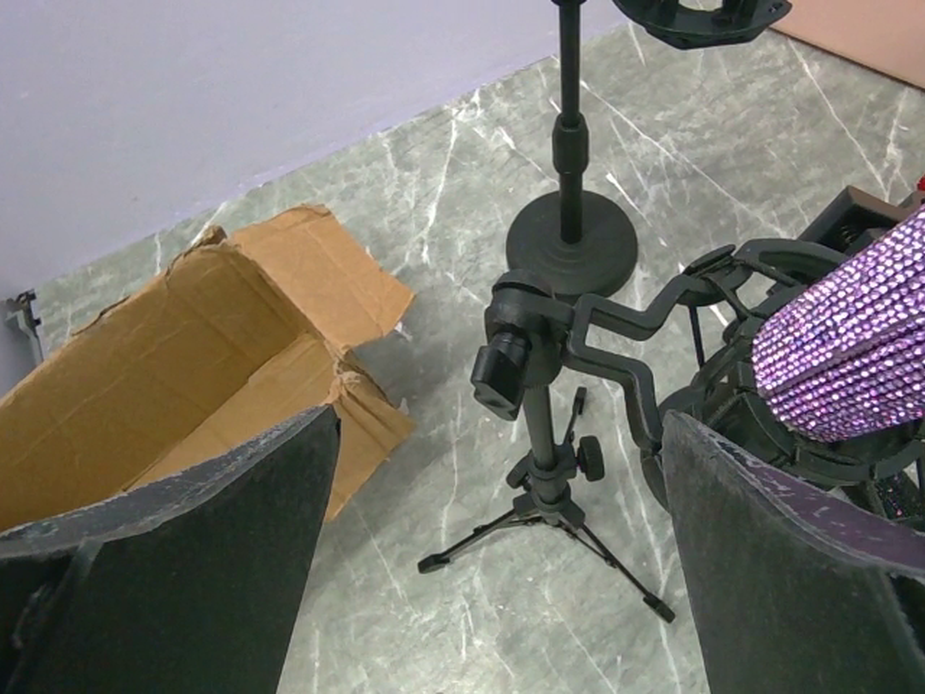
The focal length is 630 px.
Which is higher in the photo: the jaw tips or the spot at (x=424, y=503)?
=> The jaw tips are higher in the photo.
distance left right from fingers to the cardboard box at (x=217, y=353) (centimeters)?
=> Just about 22.1 cm left.
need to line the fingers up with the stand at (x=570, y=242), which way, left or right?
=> My answer: right.
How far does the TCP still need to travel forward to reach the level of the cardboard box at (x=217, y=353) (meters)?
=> The cardboard box at (x=217, y=353) is 0.203 m ahead.
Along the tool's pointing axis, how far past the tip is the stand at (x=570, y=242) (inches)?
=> Approx. 12.3 in.
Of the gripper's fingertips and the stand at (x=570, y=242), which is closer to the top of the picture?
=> The stand at (x=570, y=242) is nearer the top of the picture than the gripper's fingertips.
